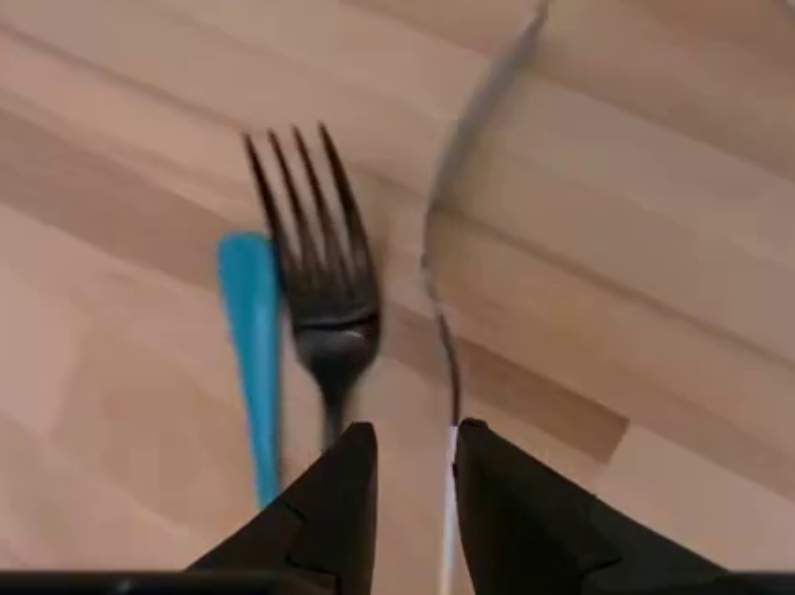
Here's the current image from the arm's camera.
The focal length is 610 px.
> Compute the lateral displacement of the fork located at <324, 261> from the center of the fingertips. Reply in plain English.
Best guess: 2.1 cm to the left.
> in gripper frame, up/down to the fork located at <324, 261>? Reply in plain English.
Offset is 1.9 cm up.
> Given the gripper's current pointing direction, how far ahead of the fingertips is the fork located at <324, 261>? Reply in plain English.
5.9 cm along the approach axis.
